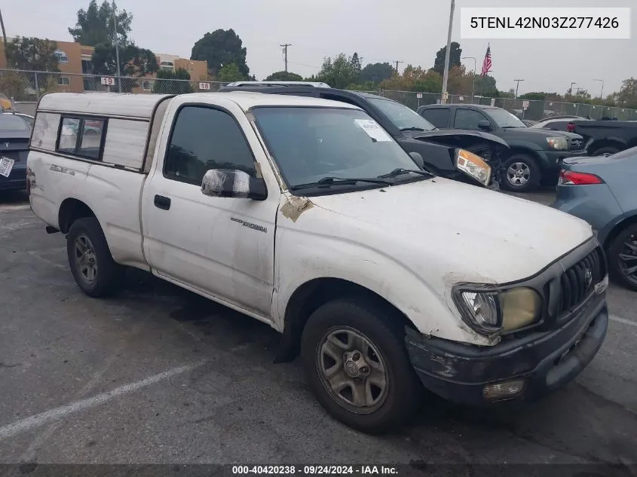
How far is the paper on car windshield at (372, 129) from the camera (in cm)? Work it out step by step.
Edges: (360, 119), (386, 141)
True size: about 27.8 cm
Size in the image = sqrt((386 - 360)^2 + (141 - 119)^2) = 34 px
Focal length: about 530 px
Distance from the camera = focal length * true size / size in the image = 530 * 27.8 / 34 = 433.4 cm
